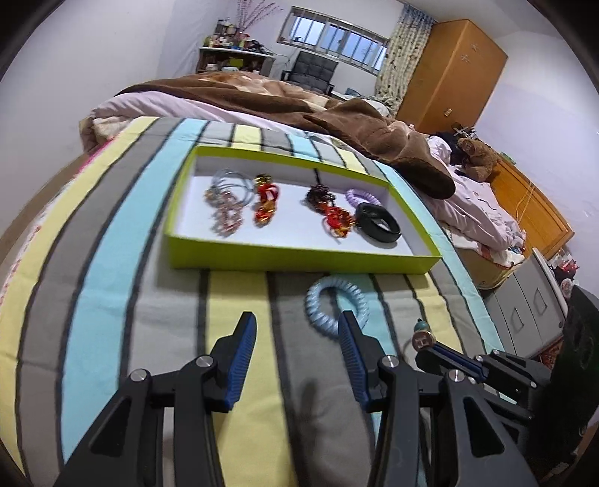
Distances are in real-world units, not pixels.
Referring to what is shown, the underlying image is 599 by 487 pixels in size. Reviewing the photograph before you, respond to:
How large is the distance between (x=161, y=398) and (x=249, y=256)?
0.375ft

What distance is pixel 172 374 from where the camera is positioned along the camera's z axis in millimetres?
71

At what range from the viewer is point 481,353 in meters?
0.195

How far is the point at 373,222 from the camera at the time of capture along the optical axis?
0.248 meters

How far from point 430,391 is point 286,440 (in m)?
0.091

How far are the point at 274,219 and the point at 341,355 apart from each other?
14.0cm

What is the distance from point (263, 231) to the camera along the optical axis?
0.690 feet

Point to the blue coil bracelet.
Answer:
[334, 306]

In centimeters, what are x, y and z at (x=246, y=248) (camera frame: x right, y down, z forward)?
(-3.3, -0.6, 15.5)

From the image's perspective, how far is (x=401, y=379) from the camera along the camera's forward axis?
66mm

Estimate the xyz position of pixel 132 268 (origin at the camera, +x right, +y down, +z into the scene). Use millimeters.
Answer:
(-123, 8, 142)

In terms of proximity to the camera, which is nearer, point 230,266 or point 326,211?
point 230,266

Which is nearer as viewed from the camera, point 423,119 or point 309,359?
point 309,359

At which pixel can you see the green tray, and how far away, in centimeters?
[299, 258], 17.5 centimeters

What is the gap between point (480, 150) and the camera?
102.4 cm

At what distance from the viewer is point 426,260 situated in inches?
8.90

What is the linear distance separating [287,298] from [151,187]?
0.184 metres

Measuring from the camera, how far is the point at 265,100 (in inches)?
25.20

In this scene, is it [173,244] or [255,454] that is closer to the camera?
[255,454]
